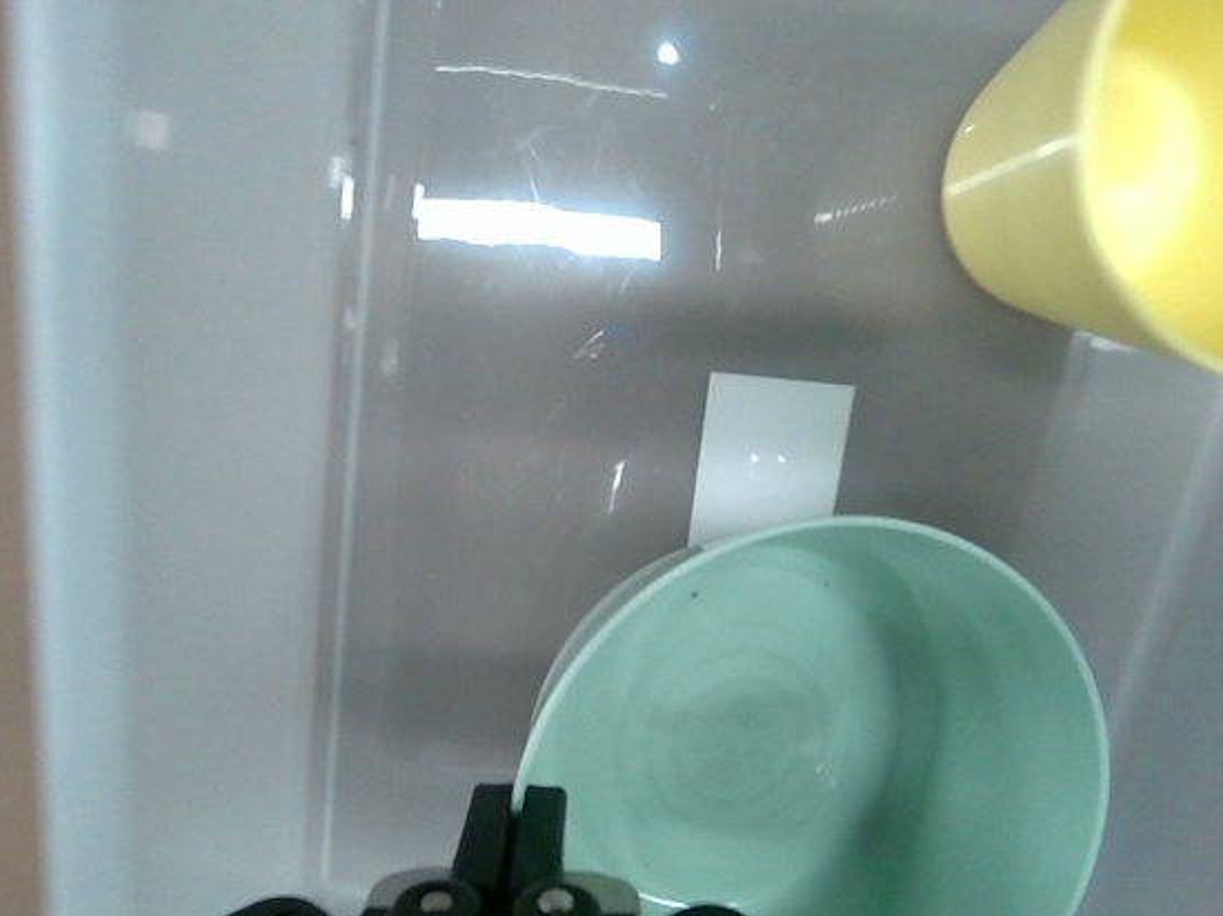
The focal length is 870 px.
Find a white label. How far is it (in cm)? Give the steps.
Location: (774, 454)
Opposite edges: (700, 455), (841, 473)
Size in the image = √((841 − 700)² + (473 − 455)²) = 142 px
Real size ≈ 3.6 cm
Distance = focal length × real size ÷ size in the image = 870 × 3.6 ÷ 142 = 22.1 cm
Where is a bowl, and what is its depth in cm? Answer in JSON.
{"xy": [834, 732], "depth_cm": 21.6}
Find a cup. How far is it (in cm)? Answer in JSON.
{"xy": [1144, 176], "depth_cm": 19.0}
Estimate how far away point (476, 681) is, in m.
0.235
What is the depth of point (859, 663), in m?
0.210
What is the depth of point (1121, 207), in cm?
19.2
